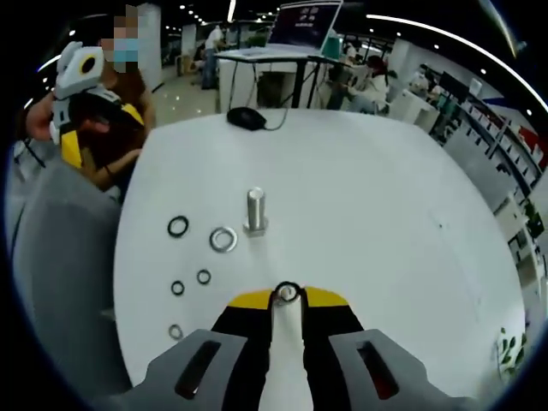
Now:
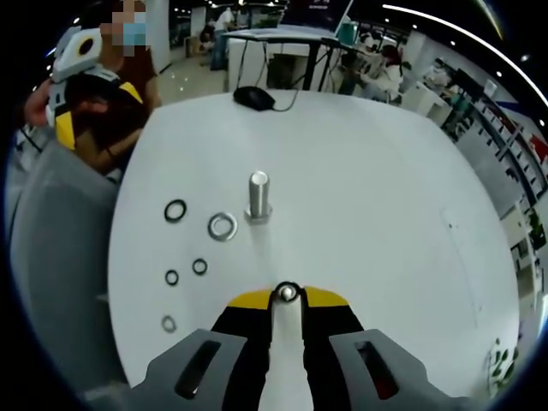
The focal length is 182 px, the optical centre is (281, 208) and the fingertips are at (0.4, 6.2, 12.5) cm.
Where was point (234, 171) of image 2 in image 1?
[231, 188]
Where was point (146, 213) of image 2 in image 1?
[150, 229]
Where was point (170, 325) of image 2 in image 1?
[177, 333]
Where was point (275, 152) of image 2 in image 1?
[268, 169]
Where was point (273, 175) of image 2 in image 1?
[268, 190]
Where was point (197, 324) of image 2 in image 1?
[198, 327]
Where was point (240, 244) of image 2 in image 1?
[240, 255]
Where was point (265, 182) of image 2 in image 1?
[261, 197]
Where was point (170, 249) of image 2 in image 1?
[174, 262]
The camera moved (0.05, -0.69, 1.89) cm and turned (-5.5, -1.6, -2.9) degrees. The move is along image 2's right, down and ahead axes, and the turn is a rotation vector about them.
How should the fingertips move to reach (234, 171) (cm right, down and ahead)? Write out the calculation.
Match in image 1: (231, 188)
Lens distortion: small
Without the rotation = (231, 188) rotated by (5.5, 1.6, 2.9) degrees = (237, 168)
Disparity in x = 237 − 234 = 3 px, too small to triangulate
Depth by eye ≈ 25.4 cm
Right of the camera ≈ -6.9 cm
Down from the camera ≈ -5.4 cm
Offset = (right, down, depth) − fingertips = (-6.9, -5.4, 25.4) − (0.4, 6.2, 12.5) = (-7.3, -11.6, 12.9) cm
Between the fingers? no
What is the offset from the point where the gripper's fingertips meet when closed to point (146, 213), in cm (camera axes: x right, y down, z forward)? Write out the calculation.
Match in image 1: (150, 229)
Lens distortion: noticeable, but triangulation still works here
Without the rotation = (150, 229) rotated by (5.5, 1.6, 2.9) degrees = (158, 205)
Disparity in x = 158 − 146 = 12 px
Pixels from centre = 158 − 281 = -123 px
Depth = (focal length × move right − pixels from centre × move ahead) / disparity = (182 × 0.05 − (-123) × 1.89) / 12 = (9.1 − (-232.47)) / 12 = 241.57 / 12 = 20.1 cm
Right of the camera ≈ -18.6 cm
Down from the camera ≈ 0.7 cm
Offset = (right, down, depth) − fingertips = (-18.6, 0.7, 20.1) − (0.4, 6.2, 12.5) = (-19.0, -5.5, 7.6) cm
Between the fingers? no
